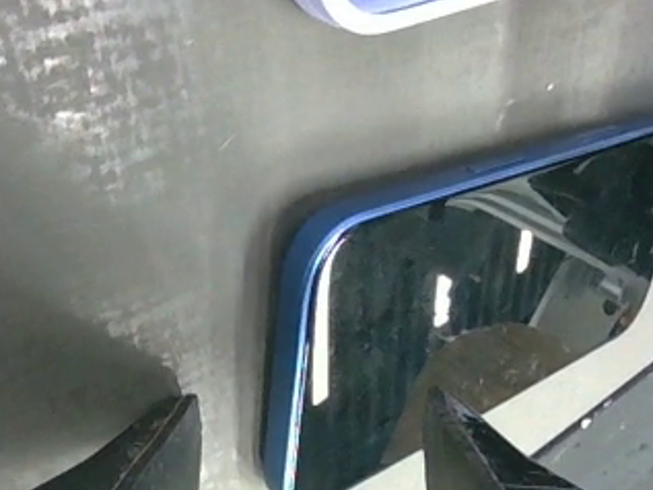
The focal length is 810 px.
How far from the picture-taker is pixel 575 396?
267 mm

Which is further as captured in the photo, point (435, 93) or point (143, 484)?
point (435, 93)

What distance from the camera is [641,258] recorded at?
0.235 meters

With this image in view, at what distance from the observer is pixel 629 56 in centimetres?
20.4

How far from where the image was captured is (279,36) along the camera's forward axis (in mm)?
131

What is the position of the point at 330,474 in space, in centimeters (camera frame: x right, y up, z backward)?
(0.1, -5.0, -17.4)

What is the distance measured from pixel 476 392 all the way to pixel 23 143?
0.134 metres

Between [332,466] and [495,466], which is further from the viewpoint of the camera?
[332,466]

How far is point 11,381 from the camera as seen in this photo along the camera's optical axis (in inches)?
4.79

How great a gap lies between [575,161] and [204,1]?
103 millimetres

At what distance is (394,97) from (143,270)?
0.190 ft

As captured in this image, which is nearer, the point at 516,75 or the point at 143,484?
the point at 143,484

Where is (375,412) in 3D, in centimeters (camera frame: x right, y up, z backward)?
(1.1, -3.7, -17.6)

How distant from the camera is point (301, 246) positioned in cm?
14.7

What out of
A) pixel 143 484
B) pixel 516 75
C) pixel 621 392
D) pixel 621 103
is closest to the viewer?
pixel 143 484

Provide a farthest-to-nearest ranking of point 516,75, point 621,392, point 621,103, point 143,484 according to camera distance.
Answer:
point 621,392 > point 621,103 > point 516,75 > point 143,484

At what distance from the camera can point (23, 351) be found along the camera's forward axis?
12.1 centimetres

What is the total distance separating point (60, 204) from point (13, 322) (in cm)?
1.9

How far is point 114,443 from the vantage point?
11.1 centimetres

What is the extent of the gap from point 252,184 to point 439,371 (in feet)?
0.244

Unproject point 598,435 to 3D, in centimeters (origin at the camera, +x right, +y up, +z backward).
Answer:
(9.9, -6.9, -29.1)

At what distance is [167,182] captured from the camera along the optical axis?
0.127 meters

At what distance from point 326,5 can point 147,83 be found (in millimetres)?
29
